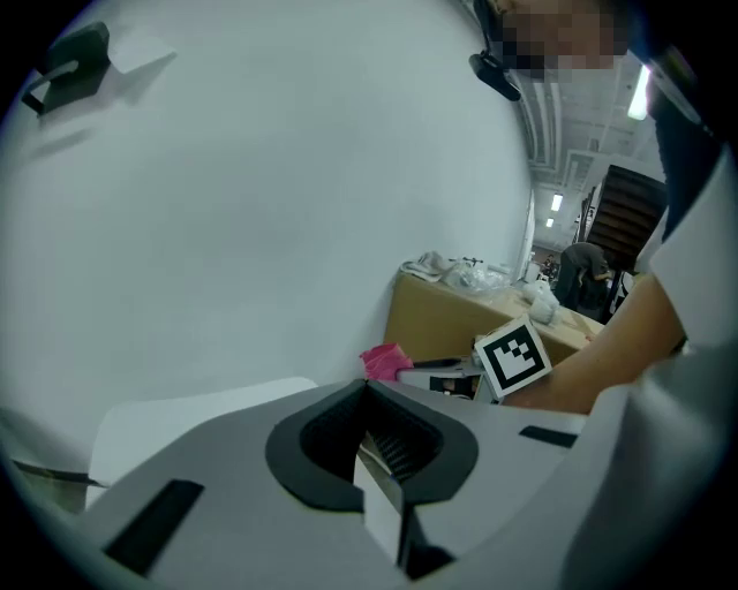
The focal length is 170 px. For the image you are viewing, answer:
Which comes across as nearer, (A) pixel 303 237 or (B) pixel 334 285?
(A) pixel 303 237

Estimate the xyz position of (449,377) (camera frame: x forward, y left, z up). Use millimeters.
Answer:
(190, -100, -101)

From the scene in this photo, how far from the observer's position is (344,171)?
313 millimetres

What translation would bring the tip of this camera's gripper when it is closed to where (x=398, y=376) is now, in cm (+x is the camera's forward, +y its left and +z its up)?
(13.1, -3.8, -6.6)

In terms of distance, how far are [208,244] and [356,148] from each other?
34.2 centimetres

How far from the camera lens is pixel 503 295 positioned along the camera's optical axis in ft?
1.548

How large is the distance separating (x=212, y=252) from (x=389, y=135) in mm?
460

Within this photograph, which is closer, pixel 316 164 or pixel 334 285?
pixel 316 164

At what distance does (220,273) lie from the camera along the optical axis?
0.790 feet

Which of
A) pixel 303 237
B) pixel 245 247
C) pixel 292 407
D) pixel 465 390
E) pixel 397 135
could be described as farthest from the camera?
pixel 397 135

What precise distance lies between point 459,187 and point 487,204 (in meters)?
0.383

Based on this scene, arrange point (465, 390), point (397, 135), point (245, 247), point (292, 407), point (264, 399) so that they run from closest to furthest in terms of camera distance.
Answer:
point (292, 407), point (465, 390), point (264, 399), point (245, 247), point (397, 135)

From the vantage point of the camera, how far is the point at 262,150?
0.211 meters

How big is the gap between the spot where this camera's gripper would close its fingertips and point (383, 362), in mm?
152

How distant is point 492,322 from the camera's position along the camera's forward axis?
306 mm

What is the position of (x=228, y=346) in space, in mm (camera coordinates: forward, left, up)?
(281, 271, -100)

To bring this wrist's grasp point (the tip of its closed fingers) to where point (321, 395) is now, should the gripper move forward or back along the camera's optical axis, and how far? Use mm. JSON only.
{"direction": "back", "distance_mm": 28}

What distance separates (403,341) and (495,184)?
43.83 inches

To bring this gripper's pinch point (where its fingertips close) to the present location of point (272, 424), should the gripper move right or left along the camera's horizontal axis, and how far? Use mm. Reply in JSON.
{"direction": "left", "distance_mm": 46}

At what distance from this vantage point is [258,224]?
10.09 inches

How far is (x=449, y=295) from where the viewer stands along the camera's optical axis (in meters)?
0.383

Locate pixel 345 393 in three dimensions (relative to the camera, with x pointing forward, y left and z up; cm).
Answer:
(8.7, 1.2, -5.4)

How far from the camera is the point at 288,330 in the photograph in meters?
0.360

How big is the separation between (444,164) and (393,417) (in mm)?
713

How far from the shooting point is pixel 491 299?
0.391 metres

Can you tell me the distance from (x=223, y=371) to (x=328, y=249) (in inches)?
13.52

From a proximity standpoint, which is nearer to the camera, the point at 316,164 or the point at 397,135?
the point at 316,164
